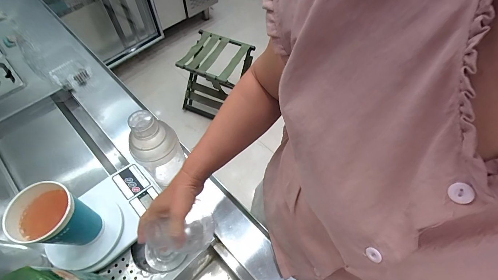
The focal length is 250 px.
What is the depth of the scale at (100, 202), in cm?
50.4
